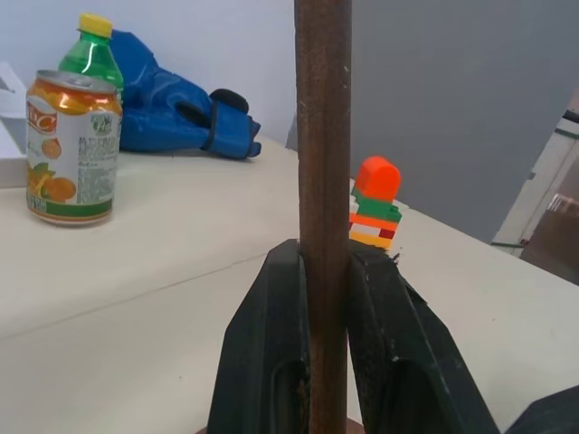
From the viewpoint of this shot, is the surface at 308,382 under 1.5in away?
No.
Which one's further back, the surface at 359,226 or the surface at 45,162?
surface at 359,226
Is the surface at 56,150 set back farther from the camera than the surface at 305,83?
Yes.
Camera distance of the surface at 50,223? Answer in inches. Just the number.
11.4
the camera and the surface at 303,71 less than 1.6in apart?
No.
